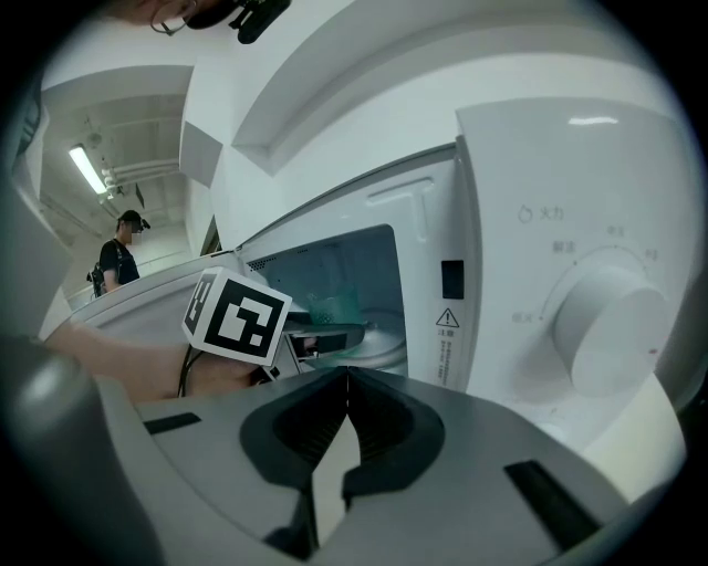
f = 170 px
Which is the far one, the cup at (336, 301) or the spot at pixel (280, 215)?
the spot at pixel (280, 215)
Which is the far one, the spot at pixel (221, 205) or the spot at pixel (320, 154)?
the spot at pixel (221, 205)
Which is the far one, the spot at pixel (271, 179) or the spot at pixel (273, 360)?
the spot at pixel (271, 179)
Which is the far one, the spot at pixel (312, 206) or the spot at pixel (352, 374)?
the spot at pixel (312, 206)
